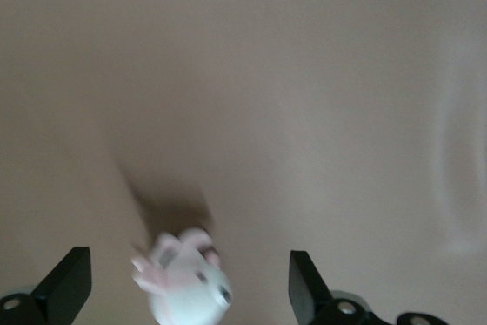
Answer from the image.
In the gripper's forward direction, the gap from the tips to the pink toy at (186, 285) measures 12 inches.
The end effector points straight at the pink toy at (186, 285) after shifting 1 inch left and 7 inches down.
